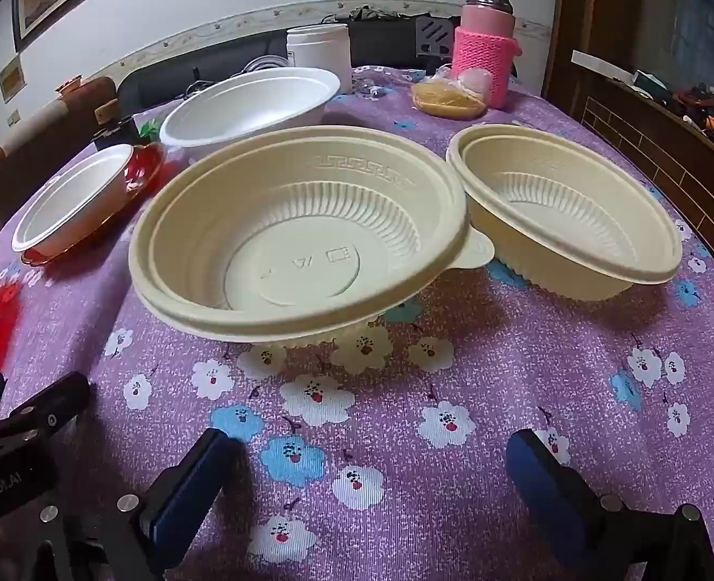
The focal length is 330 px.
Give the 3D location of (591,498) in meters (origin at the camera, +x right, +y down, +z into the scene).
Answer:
(0.059, 0.050, 0.055)

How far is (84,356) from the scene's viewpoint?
5.22 inches

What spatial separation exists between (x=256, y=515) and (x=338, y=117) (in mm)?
347

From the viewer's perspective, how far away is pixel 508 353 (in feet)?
0.418

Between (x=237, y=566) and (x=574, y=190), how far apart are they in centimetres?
27.5

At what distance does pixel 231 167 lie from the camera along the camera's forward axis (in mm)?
168

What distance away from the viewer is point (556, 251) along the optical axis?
0.107m

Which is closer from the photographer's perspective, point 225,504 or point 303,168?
point 225,504

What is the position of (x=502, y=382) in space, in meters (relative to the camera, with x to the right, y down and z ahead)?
(0.058, 0.035, 0.119)

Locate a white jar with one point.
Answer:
[320,43]

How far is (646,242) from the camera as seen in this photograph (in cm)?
14.0

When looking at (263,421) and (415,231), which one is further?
(415,231)

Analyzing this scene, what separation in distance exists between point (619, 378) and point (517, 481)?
0.261ft

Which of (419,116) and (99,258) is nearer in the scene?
(99,258)

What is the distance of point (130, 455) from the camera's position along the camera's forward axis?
0.101 meters

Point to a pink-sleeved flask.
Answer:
(483, 53)

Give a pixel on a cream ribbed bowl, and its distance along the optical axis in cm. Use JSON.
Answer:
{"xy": [293, 232], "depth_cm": 17.5}

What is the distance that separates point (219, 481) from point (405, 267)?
0.091 metres

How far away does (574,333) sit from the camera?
0.133 meters

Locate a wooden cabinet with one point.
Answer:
(698, 189)

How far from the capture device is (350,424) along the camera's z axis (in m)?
0.111
